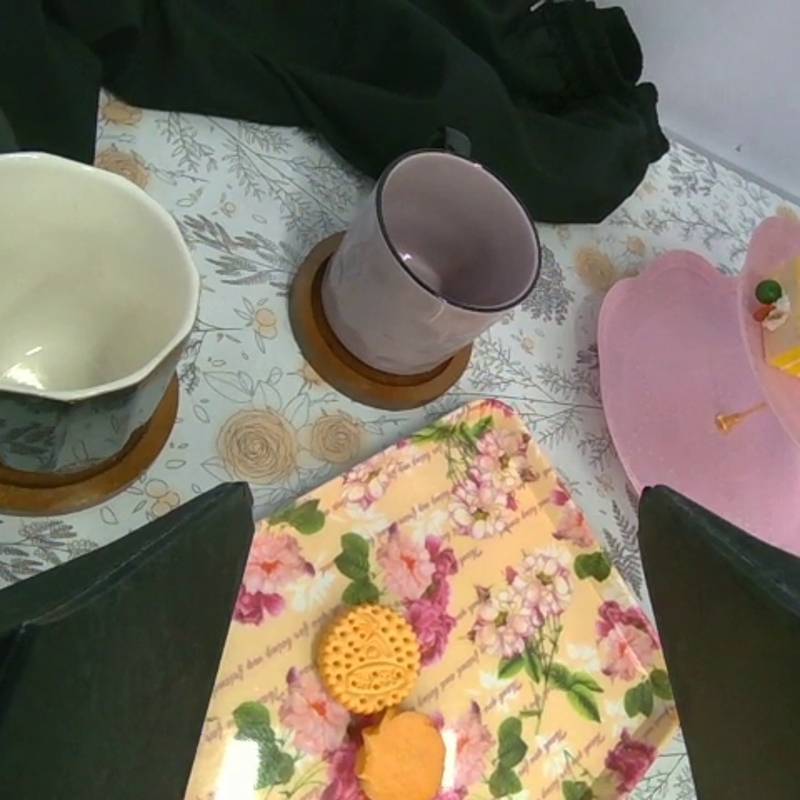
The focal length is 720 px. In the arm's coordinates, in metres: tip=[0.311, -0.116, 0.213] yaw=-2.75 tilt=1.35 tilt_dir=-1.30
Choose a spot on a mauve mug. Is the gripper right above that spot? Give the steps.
Mauve mug: at (435, 262)
Spot straight below the gripper: (226, 629)
Gap right in the image ~ 0.079 m
Gap up in the image ~ 0.200 m
Image right, in the arm's axes = (cos(yaw), sin(yaw)) = (cos(-2.75), sin(-2.75)) = (-0.924, -0.382)
Image up, in the arm's axes = (-sin(yaw), cos(yaw)) = (0.382, -0.924)
Move = gap right * image right + gap up * image up = 0.079 * (-0.924, -0.382) + 0.200 * (0.382, -0.924) = (0.003, -0.215) m
New position = tip + move = (0.311, -0.116) + (0.003, -0.215) = (0.314, -0.331) m
Length of the move = sqrt(0.003**2 + (-0.215)**2) = 0.215 m
Lined up (within 0.02 m)? 0.215 >= 0.02, so no
